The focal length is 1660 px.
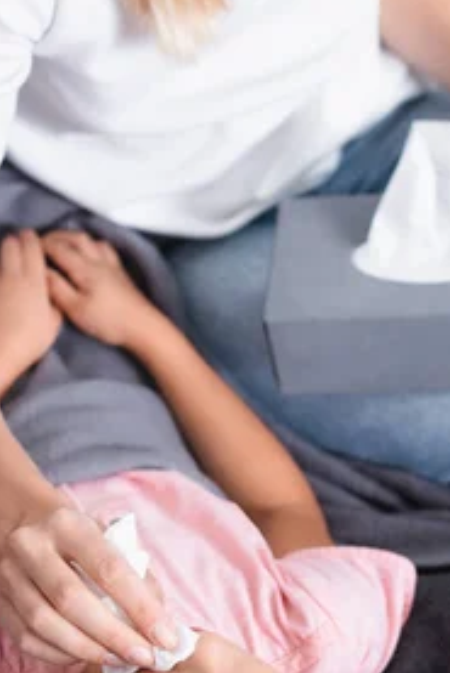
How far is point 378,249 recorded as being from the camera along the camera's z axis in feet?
4.52

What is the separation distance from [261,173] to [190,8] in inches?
9.9

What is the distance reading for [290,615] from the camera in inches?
47.5

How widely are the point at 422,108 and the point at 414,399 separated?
1.13ft

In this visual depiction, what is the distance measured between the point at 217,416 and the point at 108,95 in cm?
29

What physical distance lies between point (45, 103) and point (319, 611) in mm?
530

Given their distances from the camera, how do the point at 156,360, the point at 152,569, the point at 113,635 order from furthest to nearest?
1. the point at 156,360
2. the point at 152,569
3. the point at 113,635

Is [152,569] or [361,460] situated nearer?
[152,569]

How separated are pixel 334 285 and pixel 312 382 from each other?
8cm

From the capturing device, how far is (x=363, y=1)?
1492 mm

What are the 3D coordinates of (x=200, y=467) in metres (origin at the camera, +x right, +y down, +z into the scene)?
(-0.02, 0.11, 1.43)

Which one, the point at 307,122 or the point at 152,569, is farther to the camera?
the point at 307,122

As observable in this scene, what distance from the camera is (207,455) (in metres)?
1.42

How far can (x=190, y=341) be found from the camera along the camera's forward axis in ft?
5.10

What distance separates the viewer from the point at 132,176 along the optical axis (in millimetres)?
1507

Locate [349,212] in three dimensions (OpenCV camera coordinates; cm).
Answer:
(11, -11, 146)

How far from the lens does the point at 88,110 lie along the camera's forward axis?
143 cm

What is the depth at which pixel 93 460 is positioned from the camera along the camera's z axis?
132 cm

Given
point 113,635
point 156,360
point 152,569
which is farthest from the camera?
point 156,360

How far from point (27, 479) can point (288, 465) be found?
1.03ft

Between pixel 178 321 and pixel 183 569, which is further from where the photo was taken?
pixel 178 321

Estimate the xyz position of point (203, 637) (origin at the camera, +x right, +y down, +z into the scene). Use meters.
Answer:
(-0.01, 0.20, 1.12)

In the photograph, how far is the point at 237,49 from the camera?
4.63 ft
